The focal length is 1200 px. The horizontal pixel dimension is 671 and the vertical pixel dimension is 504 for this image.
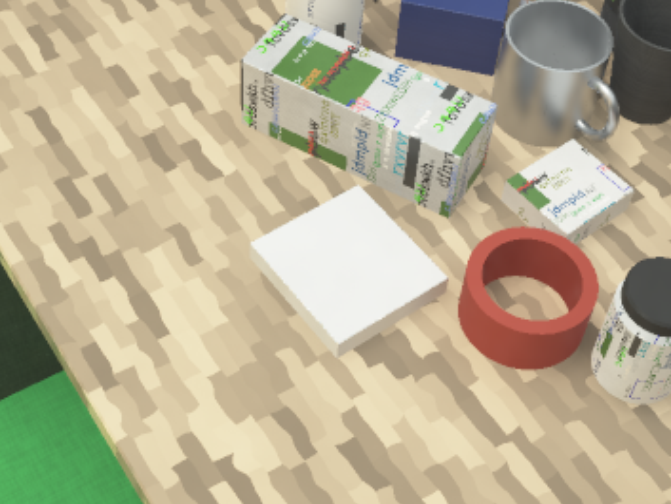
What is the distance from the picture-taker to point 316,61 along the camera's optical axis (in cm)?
98.5

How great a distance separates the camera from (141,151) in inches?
40.01

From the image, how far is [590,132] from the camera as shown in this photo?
101.9 centimetres

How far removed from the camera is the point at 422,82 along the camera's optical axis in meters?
0.98

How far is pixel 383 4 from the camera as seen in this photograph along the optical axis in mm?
1145

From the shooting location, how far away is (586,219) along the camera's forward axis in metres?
0.96

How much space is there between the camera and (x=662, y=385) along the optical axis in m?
0.86

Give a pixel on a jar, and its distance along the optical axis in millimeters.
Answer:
[651, 329], 814 millimeters

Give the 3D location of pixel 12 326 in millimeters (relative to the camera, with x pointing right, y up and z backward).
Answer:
(-434, -99, -1627)

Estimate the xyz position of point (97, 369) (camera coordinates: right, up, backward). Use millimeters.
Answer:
(-174, -86, -884)

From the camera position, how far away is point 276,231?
944mm
